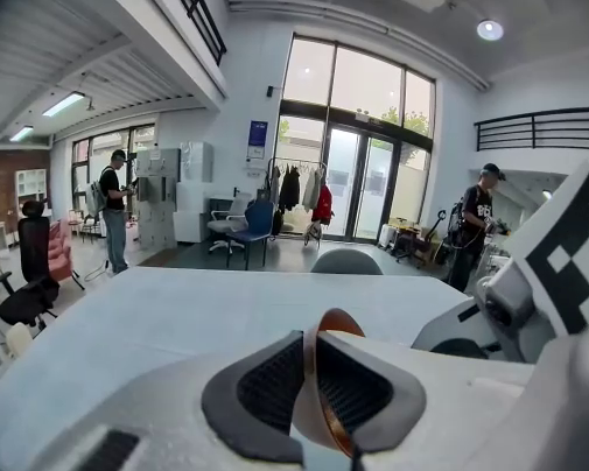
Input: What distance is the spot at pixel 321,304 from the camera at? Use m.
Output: Maybe 0.40 m.
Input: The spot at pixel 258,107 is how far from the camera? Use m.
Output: The depth is 2.86 m.
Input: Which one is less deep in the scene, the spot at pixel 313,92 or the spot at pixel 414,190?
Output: It's the spot at pixel 313,92.
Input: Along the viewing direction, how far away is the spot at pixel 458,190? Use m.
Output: Close to 3.33 m.
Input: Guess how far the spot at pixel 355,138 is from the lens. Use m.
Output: Depth: 3.35 m.
